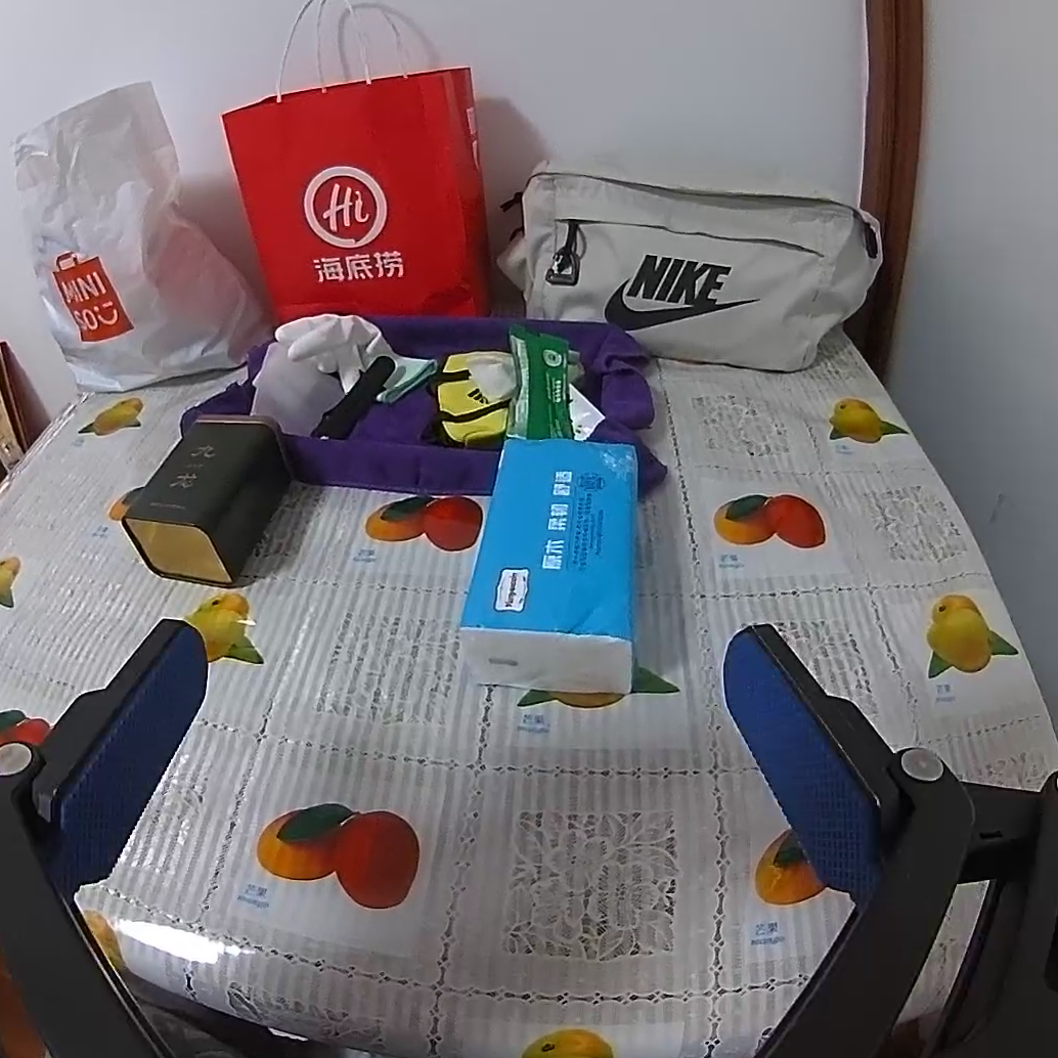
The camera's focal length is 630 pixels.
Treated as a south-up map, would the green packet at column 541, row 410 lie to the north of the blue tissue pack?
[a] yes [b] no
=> [b] no
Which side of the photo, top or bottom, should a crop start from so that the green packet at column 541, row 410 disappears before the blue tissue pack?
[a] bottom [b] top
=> [b] top
